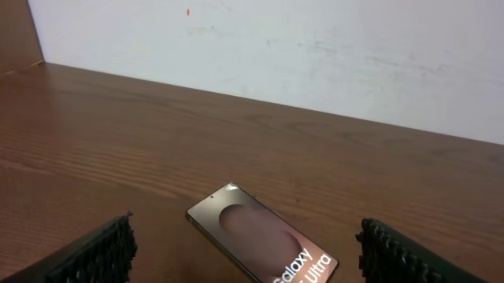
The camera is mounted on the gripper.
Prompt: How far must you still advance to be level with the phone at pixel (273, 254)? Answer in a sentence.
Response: The forward offset of the phone at pixel (273, 254) from the gripper's fingertips along the gripper's axis is 12.4 centimeters.

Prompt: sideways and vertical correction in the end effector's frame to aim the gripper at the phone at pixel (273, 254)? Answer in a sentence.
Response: To center the phone at pixel (273, 254) on the tool axis, the gripper moves 2.2 centimeters right and 15.8 centimeters down.

